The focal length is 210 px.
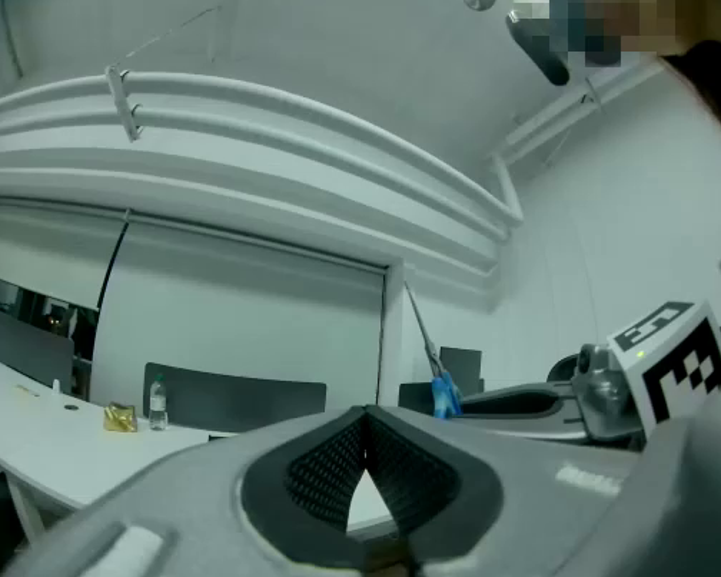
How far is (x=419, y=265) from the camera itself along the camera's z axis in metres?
1.527

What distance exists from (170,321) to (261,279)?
1.855 feet

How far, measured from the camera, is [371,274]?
1569 millimetres

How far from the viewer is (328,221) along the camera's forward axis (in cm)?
130.7

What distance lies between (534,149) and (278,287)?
2.571 metres

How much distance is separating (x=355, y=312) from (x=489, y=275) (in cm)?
143.1

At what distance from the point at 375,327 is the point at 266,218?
96.7 centimetres

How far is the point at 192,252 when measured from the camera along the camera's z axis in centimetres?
109.7

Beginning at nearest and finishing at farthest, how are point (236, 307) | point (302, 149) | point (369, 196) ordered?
1. point (302, 149)
2. point (236, 307)
3. point (369, 196)

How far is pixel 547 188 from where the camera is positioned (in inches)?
61.85

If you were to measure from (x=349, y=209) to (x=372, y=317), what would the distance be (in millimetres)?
734

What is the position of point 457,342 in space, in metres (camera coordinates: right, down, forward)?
(0.742, 0.415, 1.534)

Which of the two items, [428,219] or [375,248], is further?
[428,219]

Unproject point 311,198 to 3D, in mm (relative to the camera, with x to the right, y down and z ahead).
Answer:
(-304, -556, 1269)

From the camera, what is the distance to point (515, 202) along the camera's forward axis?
133.3 centimetres

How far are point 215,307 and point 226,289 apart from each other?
11.7 centimetres

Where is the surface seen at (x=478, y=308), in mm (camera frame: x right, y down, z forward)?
(1038, 169, 1741)

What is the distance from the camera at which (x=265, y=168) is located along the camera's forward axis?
108.6 cm

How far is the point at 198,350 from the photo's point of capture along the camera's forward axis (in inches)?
38.95

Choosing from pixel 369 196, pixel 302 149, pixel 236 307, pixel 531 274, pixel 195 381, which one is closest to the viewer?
pixel 195 381

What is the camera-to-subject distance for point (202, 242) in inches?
44.76

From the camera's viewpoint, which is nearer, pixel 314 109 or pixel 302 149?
pixel 314 109

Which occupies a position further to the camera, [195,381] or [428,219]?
[428,219]
